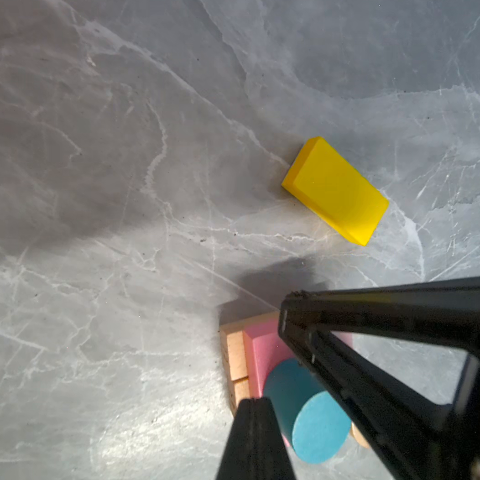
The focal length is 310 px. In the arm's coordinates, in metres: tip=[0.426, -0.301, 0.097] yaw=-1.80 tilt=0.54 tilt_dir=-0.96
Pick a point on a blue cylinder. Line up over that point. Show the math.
Blue cylinder: at (313, 420)
Going straight down, the gripper lands at: (197, 329)
Gap right in the picture ≈ 0.036 m
Gap up in the picture ≈ -0.020 m
Picture right, in the arm's axes = (cos(yaw), sin(yaw)) = (cos(-1.80), sin(-1.80)) = (-0.227, -0.974)
Picture up, in the arm's axes = (-sin(yaw), cos(yaw)) = (0.974, -0.227)
Move = gap right * picture right + gap up * picture up = 0.036 * (-0.227, -0.974) + (-0.020) * (0.974, -0.227) = (-0.028, -0.031) m
Target = tip + move = (0.426, -0.301) + (-0.028, -0.031) = (0.398, -0.332) m
Distance to move = sqrt((-0.028)^2 + (-0.031)^2) = 0.042 m
Lined up before moving (within 0.02 m)? 0.042 >= 0.02, so no
